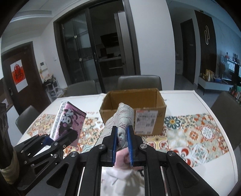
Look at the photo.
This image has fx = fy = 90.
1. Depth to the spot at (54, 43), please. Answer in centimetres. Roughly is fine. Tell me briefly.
Somewhere near 124 centimetres.
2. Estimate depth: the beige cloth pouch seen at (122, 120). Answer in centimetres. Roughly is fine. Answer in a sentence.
The beige cloth pouch seen at (122, 120) sits about 12 centimetres away.
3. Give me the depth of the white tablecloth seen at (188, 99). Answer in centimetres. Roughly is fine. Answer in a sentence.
The white tablecloth seen at (188, 99) sits about 53 centimetres away.
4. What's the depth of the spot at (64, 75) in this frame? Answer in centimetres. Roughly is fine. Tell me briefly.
Approximately 165 centimetres.
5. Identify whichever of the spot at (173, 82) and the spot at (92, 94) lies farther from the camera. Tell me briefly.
The spot at (173, 82), I'd say.
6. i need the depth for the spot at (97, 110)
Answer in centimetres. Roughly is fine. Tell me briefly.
Maybe 59 centimetres.
